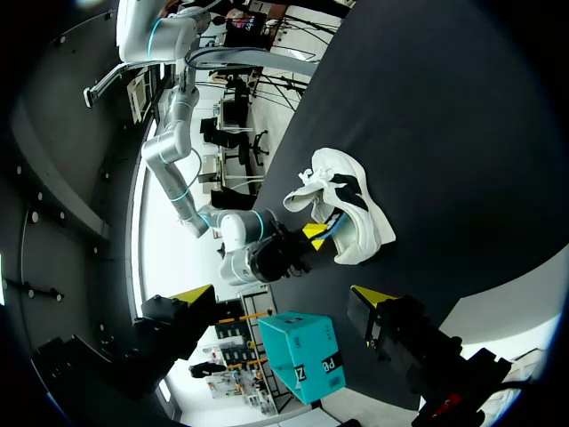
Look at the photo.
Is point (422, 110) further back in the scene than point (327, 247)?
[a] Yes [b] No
[b] No

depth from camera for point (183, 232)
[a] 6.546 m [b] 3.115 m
[b] 3.115 m

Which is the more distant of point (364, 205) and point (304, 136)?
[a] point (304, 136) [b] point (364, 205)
[a] point (304, 136)

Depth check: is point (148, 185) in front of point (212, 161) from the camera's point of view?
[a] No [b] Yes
[b] Yes

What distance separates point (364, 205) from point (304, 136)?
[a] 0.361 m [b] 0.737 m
[a] 0.361 m

